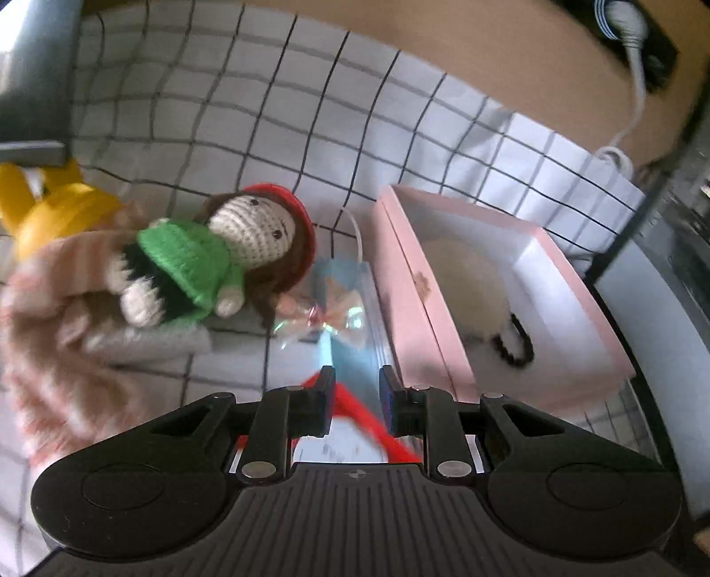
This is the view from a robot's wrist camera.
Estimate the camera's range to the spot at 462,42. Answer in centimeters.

Close to 23.3cm.

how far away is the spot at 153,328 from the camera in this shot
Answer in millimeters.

I'd say 158mm.

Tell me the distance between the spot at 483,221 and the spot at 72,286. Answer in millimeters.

Looks like 337mm.

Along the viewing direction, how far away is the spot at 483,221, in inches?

12.3in.

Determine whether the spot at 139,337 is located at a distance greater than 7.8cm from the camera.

Yes.

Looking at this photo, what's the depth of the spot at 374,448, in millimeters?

About 175mm.

